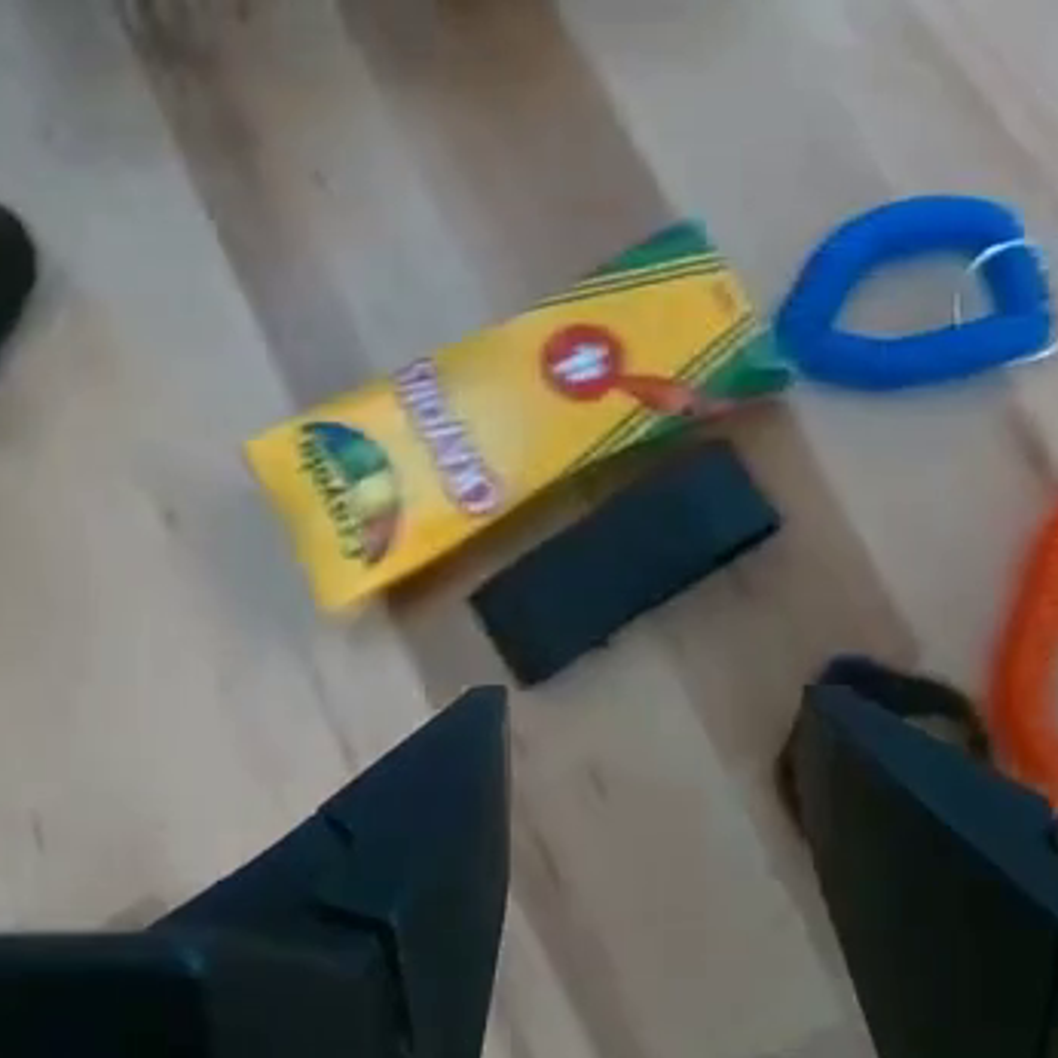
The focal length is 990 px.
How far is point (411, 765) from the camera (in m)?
0.08
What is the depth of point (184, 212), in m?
0.20
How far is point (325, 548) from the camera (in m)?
0.17
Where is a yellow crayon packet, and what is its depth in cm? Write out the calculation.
Location: (392, 472)
Edges: (288, 528), (748, 298)
Size in pixels = √((748 - 288)² + (528 - 298)²) = 514 px
Actual size ≈ 9.2 cm
Distance = focal length × actual size / size in pixels = 990 × 9.2 / 514 = 17.7 cm
